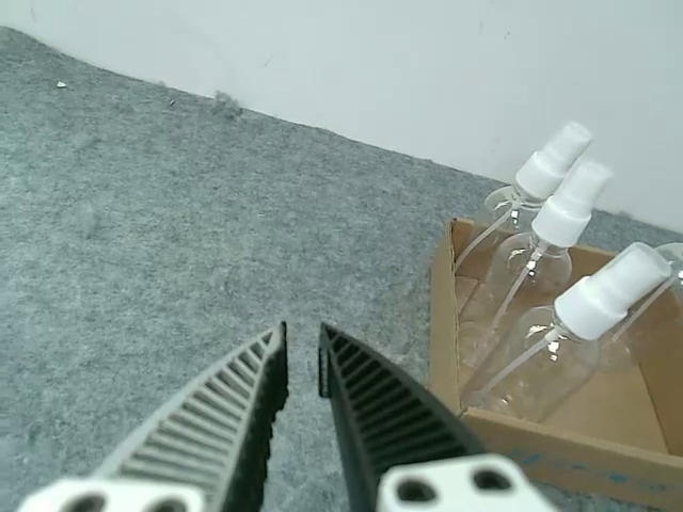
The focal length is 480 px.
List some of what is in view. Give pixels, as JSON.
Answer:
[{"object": "box", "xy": [443, 309]}]

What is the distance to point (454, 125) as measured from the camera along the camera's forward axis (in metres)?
0.566

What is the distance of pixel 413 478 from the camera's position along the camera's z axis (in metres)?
0.081

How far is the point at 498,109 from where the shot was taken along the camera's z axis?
0.542 meters
